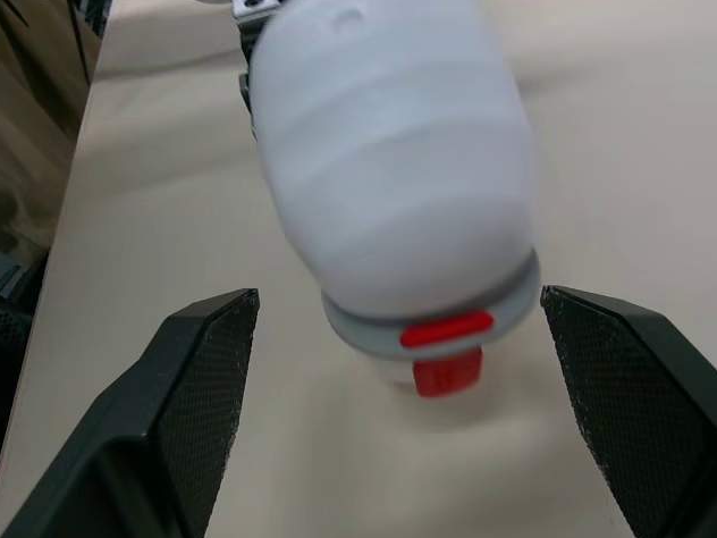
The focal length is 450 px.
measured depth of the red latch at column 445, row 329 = 90 mm.
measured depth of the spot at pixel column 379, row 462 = 118 mm.
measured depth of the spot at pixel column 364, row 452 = 120 mm.
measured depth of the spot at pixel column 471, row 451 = 113 mm.
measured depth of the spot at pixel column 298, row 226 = 85 mm.
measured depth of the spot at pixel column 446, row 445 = 116 mm.
